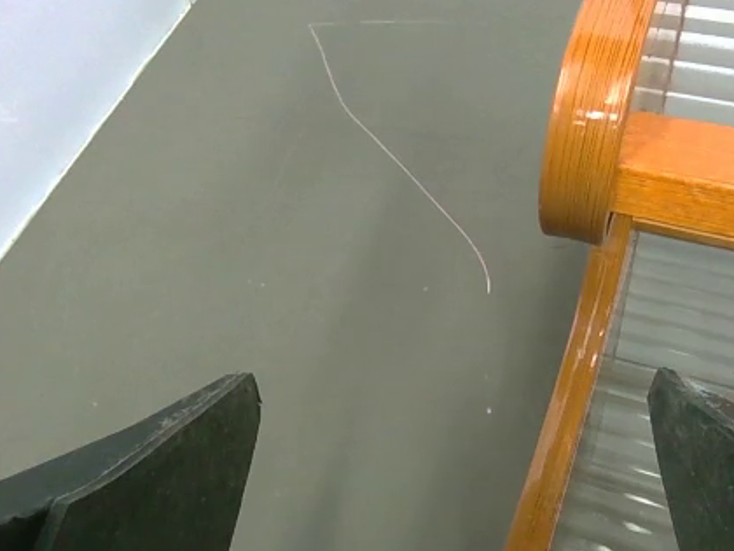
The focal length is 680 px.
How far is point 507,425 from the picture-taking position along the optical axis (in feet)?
0.82

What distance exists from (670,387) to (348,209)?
8.91 inches

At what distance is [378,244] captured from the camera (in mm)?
321

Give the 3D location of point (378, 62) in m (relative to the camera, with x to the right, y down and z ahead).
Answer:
(0.008, -0.127, 0.415)

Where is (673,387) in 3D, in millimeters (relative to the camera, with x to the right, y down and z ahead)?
(61, 22, 129)

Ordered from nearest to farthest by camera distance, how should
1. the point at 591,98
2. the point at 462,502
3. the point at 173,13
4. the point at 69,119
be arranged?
the point at 591,98, the point at 462,502, the point at 69,119, the point at 173,13

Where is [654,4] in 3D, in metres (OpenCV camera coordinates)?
(0.046, -0.044, 0.107)

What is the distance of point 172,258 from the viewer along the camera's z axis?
33.8 centimetres

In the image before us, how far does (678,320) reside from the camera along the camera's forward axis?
10.14 inches

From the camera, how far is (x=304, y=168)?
1.192 ft

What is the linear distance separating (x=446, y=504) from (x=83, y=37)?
0.38 metres

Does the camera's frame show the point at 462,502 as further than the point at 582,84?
Yes

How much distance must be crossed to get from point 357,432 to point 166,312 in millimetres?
111

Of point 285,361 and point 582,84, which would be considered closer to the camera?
point 582,84

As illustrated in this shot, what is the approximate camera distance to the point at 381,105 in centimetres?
38.7

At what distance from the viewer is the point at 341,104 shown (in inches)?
15.50

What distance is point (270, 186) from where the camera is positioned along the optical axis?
1.180 ft

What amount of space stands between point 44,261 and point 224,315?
10.6 centimetres

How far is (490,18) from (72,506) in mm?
406

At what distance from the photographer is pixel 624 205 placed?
0.346 feet

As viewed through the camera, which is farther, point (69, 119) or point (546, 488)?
point (69, 119)

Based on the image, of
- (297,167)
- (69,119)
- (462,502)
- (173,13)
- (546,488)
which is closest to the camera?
(546,488)

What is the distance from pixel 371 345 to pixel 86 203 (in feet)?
0.61
